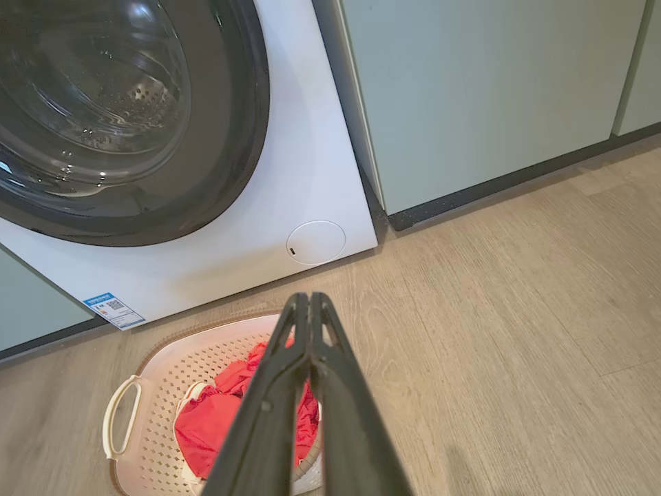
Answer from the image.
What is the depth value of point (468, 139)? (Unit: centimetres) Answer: 57.7 cm
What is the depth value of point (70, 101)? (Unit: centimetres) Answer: 42.4 cm
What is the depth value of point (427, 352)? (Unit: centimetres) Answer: 54.6 cm
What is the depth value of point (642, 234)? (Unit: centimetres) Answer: 57.9 cm
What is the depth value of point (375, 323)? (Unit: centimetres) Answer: 60.7 cm
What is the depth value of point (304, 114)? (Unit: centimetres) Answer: 47.5 cm
